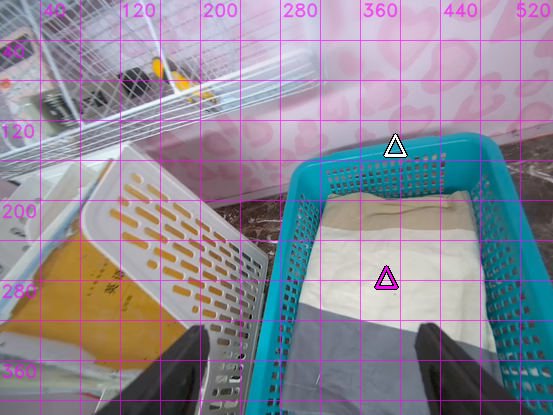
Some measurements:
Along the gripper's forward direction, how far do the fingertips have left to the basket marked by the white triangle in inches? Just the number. 10.4
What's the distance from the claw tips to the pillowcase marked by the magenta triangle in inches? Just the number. 8.6
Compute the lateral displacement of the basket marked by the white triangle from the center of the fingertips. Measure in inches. right: 4.6
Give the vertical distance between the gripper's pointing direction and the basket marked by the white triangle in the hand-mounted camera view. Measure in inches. up: 0.4
